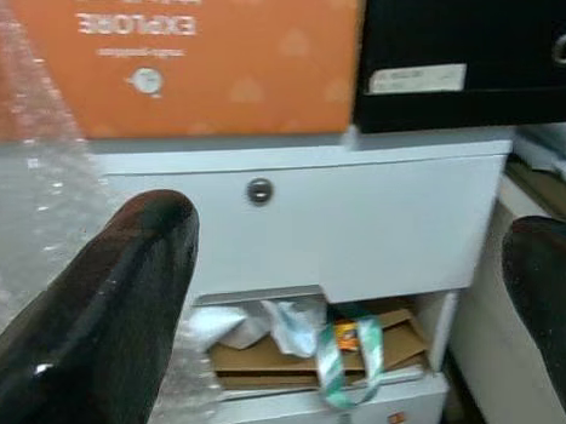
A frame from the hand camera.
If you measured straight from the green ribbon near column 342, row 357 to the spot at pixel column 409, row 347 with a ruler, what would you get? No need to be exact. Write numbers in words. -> twelve centimetres
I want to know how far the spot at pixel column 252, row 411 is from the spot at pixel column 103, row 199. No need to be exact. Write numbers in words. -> thirty centimetres
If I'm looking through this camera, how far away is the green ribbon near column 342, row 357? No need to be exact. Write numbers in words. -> fifty-five centimetres
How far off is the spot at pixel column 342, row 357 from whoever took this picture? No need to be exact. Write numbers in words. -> fifty-five centimetres
